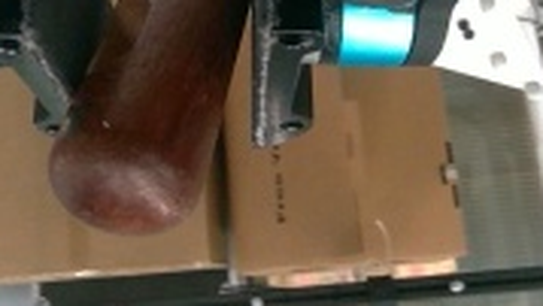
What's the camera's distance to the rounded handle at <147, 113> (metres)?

0.09 m.

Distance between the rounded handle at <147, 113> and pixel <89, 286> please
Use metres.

2.12 m.

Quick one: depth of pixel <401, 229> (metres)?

1.72 m.

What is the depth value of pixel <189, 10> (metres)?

0.10 m.

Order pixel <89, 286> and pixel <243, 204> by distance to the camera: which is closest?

Pixel <243, 204>.

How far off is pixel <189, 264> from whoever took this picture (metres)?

1.81 m.

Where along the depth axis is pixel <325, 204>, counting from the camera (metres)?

1.42 m.

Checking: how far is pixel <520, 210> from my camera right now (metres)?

2.52 m.

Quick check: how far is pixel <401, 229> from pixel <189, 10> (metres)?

1.67 m.

